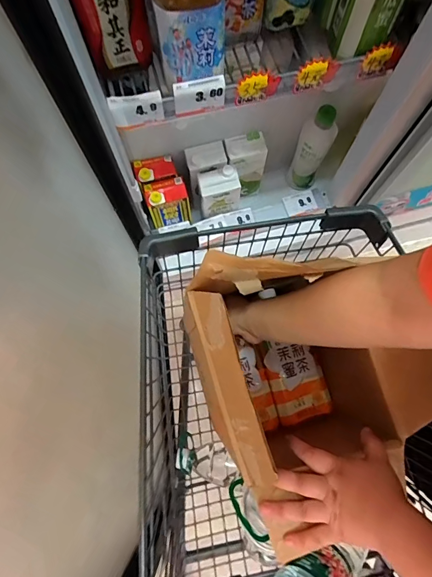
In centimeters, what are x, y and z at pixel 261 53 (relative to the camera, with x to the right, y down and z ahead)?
(7.5, -39.1, 61.1)

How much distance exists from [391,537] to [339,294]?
212 mm

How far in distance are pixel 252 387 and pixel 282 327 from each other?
16.1 cm

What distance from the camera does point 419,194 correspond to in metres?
0.818

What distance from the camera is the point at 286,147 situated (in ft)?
3.038

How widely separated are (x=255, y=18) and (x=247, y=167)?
0.322m

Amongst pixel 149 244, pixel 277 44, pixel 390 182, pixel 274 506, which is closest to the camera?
pixel 274 506

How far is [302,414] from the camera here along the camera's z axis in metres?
0.546

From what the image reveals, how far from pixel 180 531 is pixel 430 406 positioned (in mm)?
459

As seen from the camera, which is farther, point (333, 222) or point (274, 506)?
point (333, 222)

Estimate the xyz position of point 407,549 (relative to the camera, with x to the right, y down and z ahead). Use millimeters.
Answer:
(154, 210, 296)

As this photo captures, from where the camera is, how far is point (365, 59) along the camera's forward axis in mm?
560

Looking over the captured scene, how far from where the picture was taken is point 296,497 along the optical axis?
1.258 feet

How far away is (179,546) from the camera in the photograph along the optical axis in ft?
2.007

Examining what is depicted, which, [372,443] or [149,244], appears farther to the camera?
[149,244]

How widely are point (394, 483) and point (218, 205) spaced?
654 mm

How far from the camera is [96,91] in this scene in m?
0.478

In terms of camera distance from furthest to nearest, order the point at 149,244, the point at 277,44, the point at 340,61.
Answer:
the point at 277,44, the point at 340,61, the point at 149,244

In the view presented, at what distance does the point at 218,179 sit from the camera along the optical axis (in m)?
0.797

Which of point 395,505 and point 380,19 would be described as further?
point 380,19

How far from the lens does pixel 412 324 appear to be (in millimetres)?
311

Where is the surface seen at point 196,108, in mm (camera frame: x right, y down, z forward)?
(-30, -280, 573)

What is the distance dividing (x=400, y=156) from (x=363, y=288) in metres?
0.473
